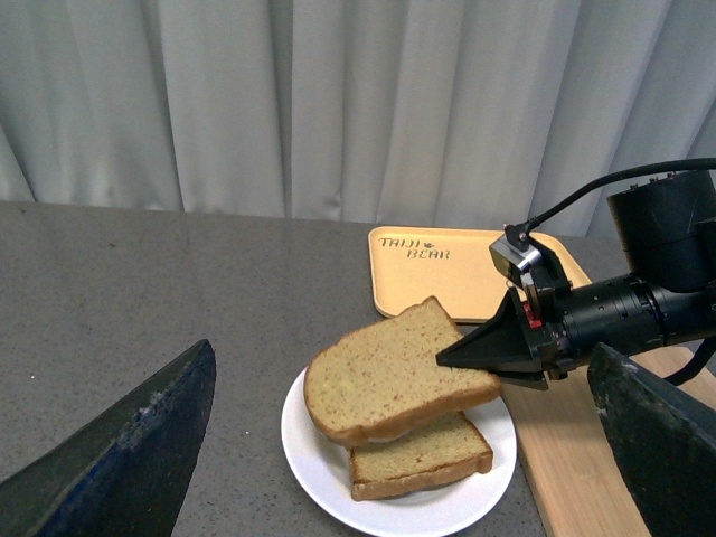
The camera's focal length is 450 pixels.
Question: Looking at this photo, is the plate at <323, 470> or the yellow bear tray at <448, 269> farther from where the picture was taken?
Answer: the yellow bear tray

Question: Looking at this photo, is the point at <398, 510> or the point at <124, 44> farther from where the picture was taken?
Answer: the point at <124, 44>

Question: Looking at this photo, is the point at <586, 501> or the point at <253, 178> farther from where the picture was taken?
Answer: the point at <253, 178>

Question: how far is the point at <124, 44> from the point at <231, 445> in real life
A rough figure will do.
Answer: about 56cm

Question: Between the yellow bear tray at <448, 269> and the point at <43, 430>, how far is it? A rough figure will do.
Answer: about 50cm

Question: Say the depth of the point at <587, 453>. A rough figure will do.
Answer: about 38cm

Question: Could you work out the distance between the plate at <323, 470> and the point at <586, 501>? A rough figure will do.
Answer: about 21cm

Question: what depth is the point at <43, 430> at
A rough figure will do.
Answer: about 38cm

